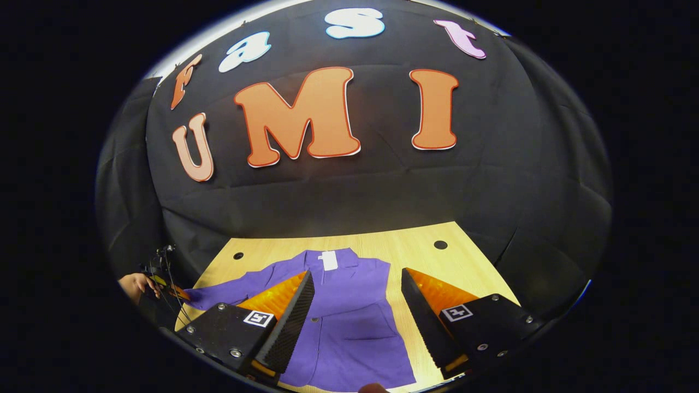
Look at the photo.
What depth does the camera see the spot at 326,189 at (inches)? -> About 21.7 in
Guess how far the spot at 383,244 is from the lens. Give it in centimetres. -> About 62.4 cm
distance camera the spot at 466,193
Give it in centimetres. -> About 57.5 cm
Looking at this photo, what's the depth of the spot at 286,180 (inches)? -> About 20.7 in
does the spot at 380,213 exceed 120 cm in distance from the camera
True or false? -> False
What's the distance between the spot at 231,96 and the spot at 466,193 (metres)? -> About 0.899 m
